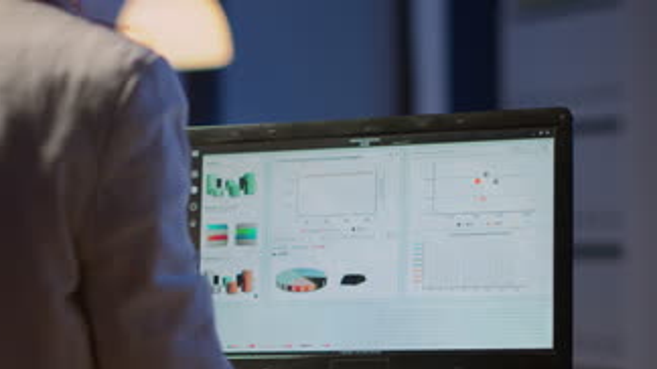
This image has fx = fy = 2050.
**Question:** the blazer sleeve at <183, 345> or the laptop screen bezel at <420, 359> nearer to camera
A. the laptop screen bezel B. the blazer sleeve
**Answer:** B

